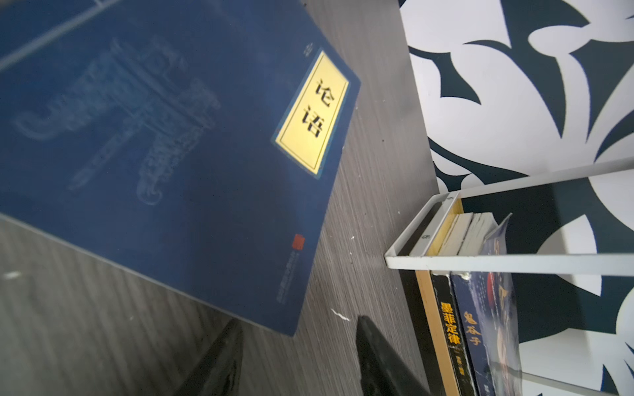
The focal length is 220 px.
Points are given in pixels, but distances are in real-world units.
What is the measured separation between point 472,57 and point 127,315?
50.5 cm

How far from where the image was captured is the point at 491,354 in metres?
0.198

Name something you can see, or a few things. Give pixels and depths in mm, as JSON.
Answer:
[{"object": "book", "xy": [172, 137], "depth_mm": 97}]

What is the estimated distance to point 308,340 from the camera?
0.136 meters

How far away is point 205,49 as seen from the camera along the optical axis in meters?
0.113

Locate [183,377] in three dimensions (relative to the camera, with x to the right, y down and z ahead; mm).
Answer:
(-47, 66, 88)

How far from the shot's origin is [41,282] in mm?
66

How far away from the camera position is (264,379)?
0.113 metres

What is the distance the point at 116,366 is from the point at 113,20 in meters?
0.120

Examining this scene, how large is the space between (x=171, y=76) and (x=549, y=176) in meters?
0.396

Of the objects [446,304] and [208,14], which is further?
[446,304]

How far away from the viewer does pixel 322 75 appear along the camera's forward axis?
182 mm

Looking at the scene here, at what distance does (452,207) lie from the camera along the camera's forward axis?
0.953 feet

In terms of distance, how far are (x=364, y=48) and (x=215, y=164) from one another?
9.34 inches

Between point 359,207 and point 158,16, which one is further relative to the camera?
point 359,207

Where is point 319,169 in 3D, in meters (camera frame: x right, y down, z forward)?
(0.012, -0.021, 0.162)

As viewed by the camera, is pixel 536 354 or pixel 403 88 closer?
pixel 403 88

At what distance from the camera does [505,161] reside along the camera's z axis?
36.2 centimetres
